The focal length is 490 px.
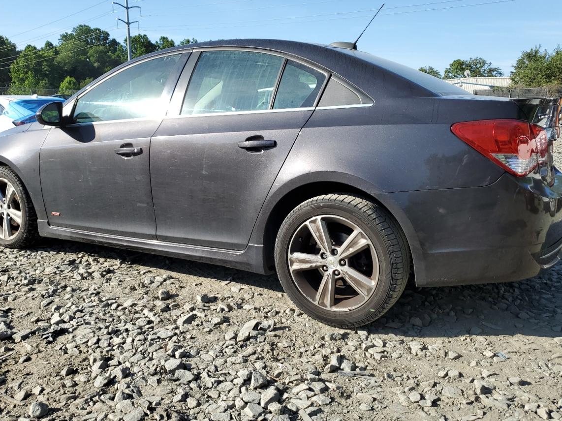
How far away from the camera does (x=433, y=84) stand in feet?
10.1

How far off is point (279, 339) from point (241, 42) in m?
2.04

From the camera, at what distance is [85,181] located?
12.6 ft

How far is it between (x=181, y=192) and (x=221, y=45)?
1107 mm

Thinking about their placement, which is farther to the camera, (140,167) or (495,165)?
(140,167)

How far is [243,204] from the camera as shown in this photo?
312 centimetres

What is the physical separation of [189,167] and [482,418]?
87.9 inches

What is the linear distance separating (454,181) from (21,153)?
3.62 meters

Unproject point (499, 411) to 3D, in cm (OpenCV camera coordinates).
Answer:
(95, 88, 214)

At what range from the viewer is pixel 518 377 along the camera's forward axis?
2401 mm

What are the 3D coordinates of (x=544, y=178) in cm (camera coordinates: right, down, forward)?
(145, -18, 271)

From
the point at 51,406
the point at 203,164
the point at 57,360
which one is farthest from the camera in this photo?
the point at 203,164

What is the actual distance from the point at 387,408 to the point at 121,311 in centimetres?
184

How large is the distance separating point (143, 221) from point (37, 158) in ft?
4.30

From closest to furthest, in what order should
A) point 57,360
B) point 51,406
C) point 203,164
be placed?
point 51,406 → point 57,360 → point 203,164

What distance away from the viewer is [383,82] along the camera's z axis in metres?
2.85

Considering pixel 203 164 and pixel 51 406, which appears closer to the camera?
pixel 51 406

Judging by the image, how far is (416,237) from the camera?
2648mm

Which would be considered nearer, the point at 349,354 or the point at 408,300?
the point at 349,354

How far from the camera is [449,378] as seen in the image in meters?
2.42

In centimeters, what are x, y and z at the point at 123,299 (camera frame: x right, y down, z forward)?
(-110, 62, 339)

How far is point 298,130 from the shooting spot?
2.93 meters

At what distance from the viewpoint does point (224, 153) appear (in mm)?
3154
